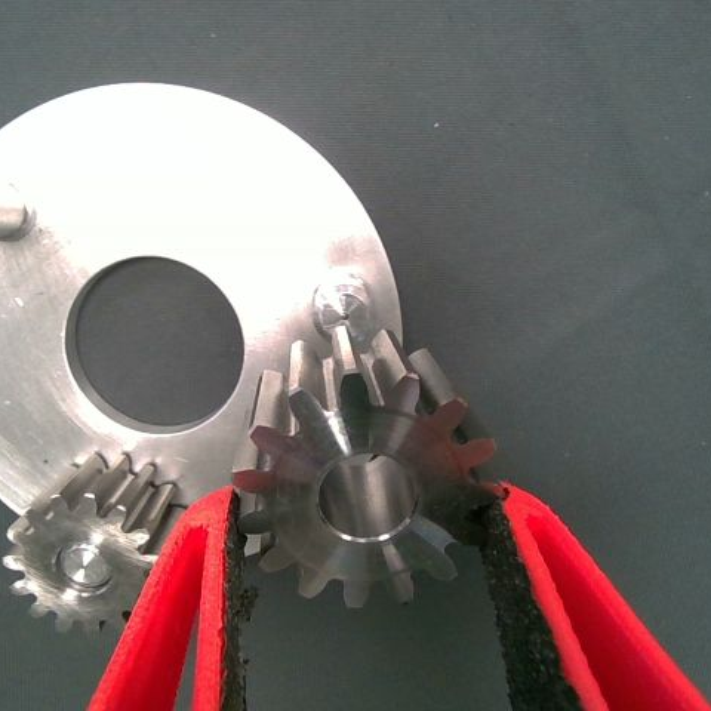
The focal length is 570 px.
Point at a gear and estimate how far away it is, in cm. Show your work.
Location: (354, 455)
Edges: (251, 435), (481, 504)
Span in pixels = √((481 − 251)² + (504 − 435)²) = 240 px
True span ≈ 3.7 cm
Distance from the camera = focal length × true span / span in pixels = 570 × 3.7 / 240 = 8.8 cm
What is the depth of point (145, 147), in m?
0.152
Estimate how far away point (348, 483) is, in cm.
9.2
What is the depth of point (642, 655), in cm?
6.2
